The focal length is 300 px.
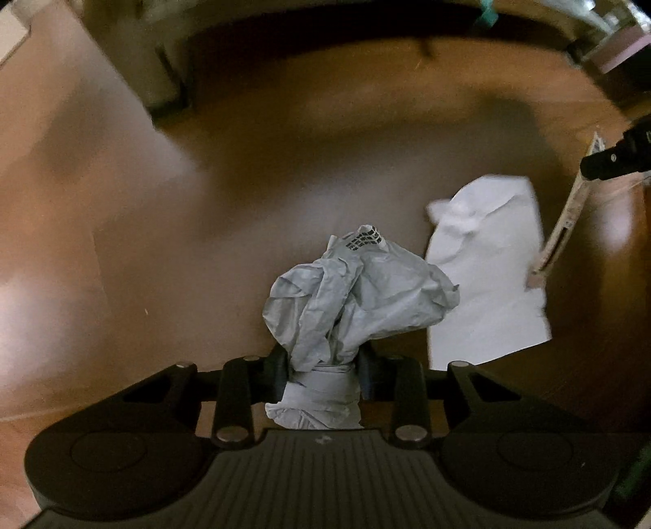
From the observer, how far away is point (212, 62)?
0.681ft

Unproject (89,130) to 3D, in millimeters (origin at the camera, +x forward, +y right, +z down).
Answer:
(195, -213, -127)

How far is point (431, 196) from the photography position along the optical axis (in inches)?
8.69

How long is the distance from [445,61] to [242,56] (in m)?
0.192

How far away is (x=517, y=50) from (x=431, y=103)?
198 mm

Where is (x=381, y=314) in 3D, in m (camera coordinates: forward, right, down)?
(0.119, 0.023, 0.017)

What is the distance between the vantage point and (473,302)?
0.213 metres

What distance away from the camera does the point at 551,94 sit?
24.8 centimetres

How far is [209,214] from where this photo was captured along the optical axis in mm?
204

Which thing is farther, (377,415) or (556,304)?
(556,304)

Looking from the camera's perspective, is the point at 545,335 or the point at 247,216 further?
the point at 545,335

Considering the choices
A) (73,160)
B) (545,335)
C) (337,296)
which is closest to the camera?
(337,296)

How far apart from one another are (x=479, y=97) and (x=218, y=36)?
0.253 meters

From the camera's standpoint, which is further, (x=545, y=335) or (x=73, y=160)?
(x=545, y=335)

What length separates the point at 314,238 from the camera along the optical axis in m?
0.210

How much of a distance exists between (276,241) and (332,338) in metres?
0.101

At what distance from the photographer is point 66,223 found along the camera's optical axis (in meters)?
0.190

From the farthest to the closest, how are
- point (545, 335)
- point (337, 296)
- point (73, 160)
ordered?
point (545, 335)
point (73, 160)
point (337, 296)

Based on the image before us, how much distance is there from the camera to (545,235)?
232mm

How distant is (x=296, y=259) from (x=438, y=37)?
0.272 m

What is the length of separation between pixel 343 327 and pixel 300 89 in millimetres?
193

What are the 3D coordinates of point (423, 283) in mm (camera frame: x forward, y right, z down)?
(122, 41, 5)

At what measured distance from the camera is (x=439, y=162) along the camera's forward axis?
0.732 ft
